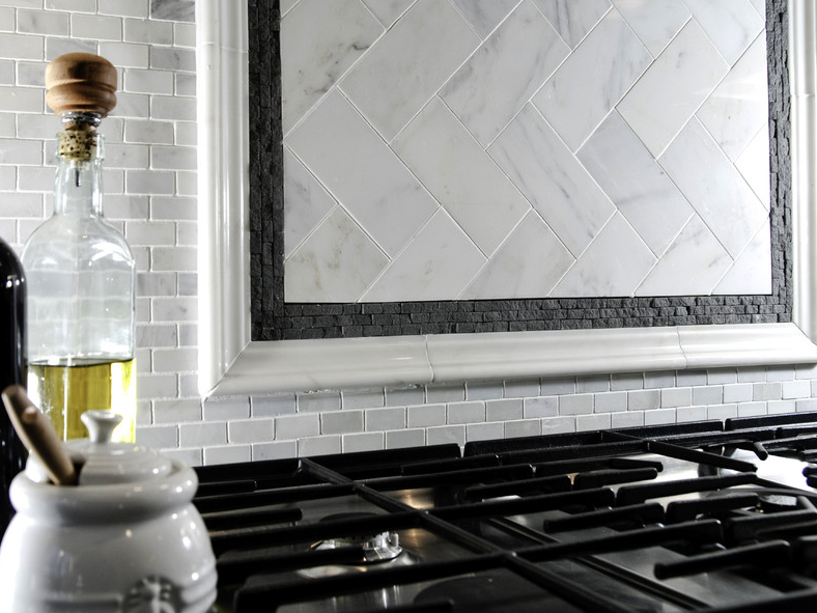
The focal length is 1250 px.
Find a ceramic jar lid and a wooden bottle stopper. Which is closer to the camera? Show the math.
Ceramic jar lid: at (114, 454), depth ~ 61.3 cm
Wooden bottle stopper: at (81, 84), depth ~ 81.9 cm
Compare the depths: 61.3 < 81.9
Closer to the camera: ceramic jar lid
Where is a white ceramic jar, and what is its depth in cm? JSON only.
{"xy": [106, 534], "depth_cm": 59.1}
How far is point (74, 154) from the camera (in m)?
0.84
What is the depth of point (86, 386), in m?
0.82
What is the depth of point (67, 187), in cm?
86.1
